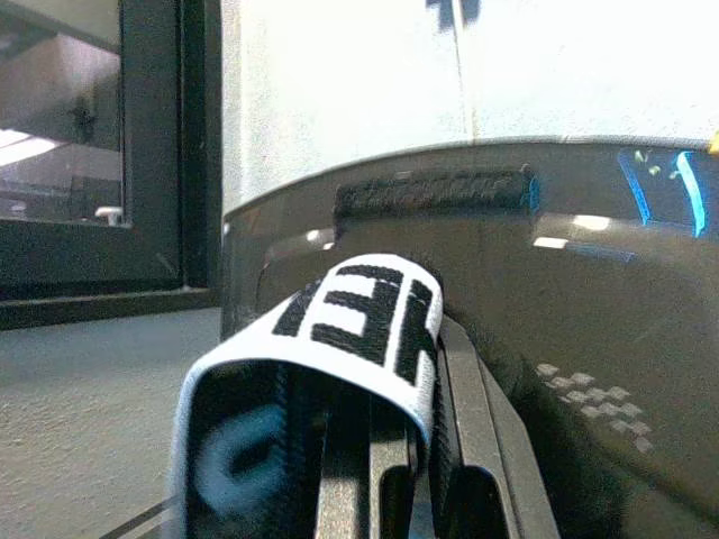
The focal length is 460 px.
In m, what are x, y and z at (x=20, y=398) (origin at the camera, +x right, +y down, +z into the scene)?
(-0.346, 0.136, 0.462)

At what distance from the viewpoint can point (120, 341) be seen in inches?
21.14

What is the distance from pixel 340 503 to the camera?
0.061 m

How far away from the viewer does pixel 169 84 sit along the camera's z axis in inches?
25.72

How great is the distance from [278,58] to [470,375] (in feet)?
2.343

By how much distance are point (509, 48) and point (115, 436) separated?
24.87 inches

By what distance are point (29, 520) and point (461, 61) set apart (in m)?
0.681

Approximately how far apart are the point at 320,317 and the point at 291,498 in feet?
0.098

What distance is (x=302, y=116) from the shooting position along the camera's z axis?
66.0 cm

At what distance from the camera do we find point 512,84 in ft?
1.681

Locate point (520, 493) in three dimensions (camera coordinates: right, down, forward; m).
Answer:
(0.022, 0.031, 0.062)

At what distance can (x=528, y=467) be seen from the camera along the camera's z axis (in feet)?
0.213

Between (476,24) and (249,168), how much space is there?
1.229ft

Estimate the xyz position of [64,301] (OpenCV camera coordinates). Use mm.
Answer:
(-325, 41, 498)

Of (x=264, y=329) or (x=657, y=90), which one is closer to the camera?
(x=264, y=329)

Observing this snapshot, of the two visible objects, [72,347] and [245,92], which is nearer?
[72,347]

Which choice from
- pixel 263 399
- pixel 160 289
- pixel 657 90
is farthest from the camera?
pixel 160 289

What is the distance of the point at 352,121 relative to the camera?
0.622 metres

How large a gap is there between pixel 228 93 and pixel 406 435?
29.07 inches

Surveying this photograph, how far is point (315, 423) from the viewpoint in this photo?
73mm

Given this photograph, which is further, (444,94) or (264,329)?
(444,94)

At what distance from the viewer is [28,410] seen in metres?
0.466

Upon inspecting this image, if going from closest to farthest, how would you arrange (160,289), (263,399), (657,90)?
(263,399) < (657,90) < (160,289)
